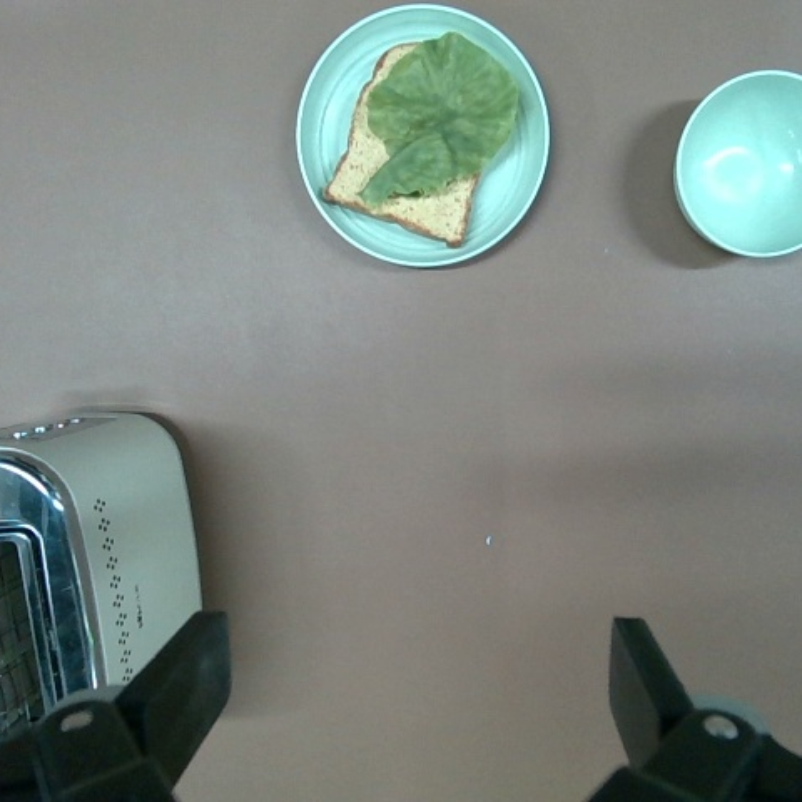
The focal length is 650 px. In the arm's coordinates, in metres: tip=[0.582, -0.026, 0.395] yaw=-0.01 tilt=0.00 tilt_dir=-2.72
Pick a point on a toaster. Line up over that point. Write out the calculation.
Toaster: at (55, 570)
Where the gripper would land: (451, 440)
Offset right in the picture: about -0.237 m
Offset up in the picture: about -0.052 m
Picture right, in the arm's axes = (cos(yaw), sin(yaw)) = (cos(-0.01), sin(-0.01)) = (1.000, -0.010)
Picture up, in the arm's axes = (-sin(yaw), cos(yaw)) = (0.010, 1.000)
Move = offset right * picture right + offset up * picture up = -0.237 * (1.000, -0.010) + (-0.052) * (0.010, 1.000) = (-0.238, -0.050) m
Target = tip + move = (0.582, -0.026) + (-0.238, -0.050) = (0.344, -0.076) m
Distance to move = sqrt((-0.238)^2 + (-0.050)^2) = 0.243 m
Already lined up (within 0.02 m)? 0.243 >= 0.02, so no
